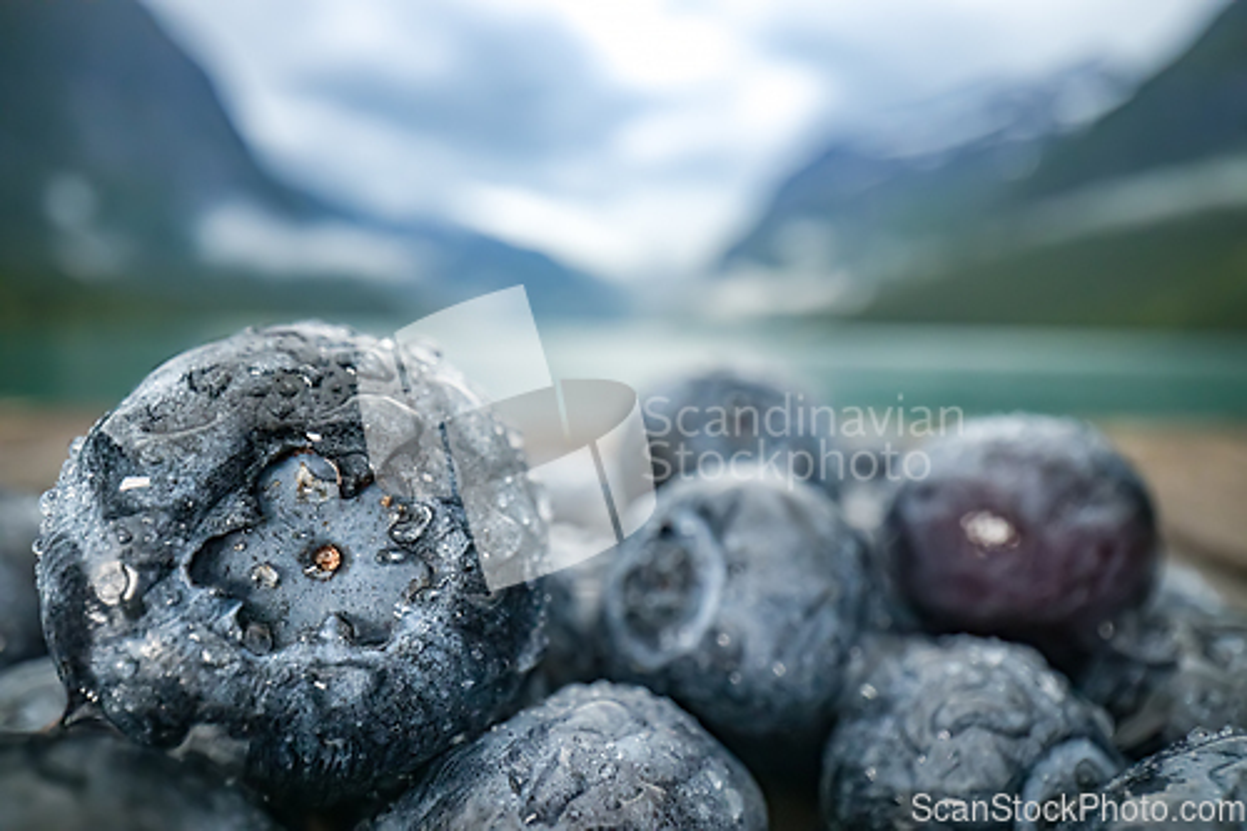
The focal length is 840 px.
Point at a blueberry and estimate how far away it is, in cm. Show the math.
Position in the image: (290, 560)
Edge pixels: (51, 500), (539, 630)
Span in pixels = sqrt((539 - 51)^2 + (630 - 500)^2) = 505 px
Actual span: about 1.6 cm
Distance from the camera = focal length * actual span / span in pixels = 840 * 1.6 / 505 = 2.7 cm
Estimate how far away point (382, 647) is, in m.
0.026
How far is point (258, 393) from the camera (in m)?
0.026
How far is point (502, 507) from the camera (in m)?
0.028
